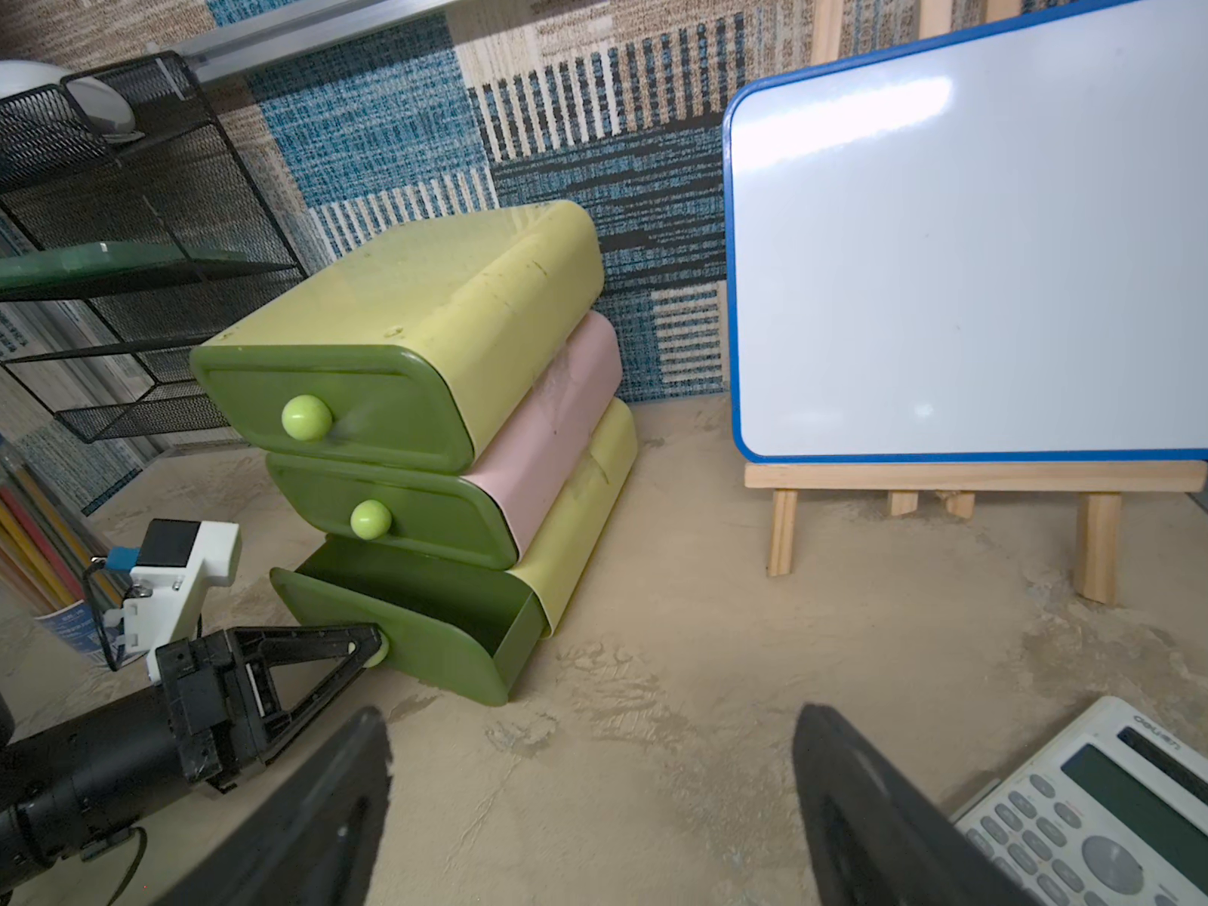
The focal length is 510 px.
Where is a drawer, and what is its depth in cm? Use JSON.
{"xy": [387, 363], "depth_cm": 24.3}
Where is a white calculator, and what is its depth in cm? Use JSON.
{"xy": [1117, 822], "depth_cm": 22.4}
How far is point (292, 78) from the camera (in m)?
0.491
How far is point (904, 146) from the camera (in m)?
0.276
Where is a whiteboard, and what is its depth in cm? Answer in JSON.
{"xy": [1027, 205], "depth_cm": 26.6}
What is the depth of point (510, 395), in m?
0.288
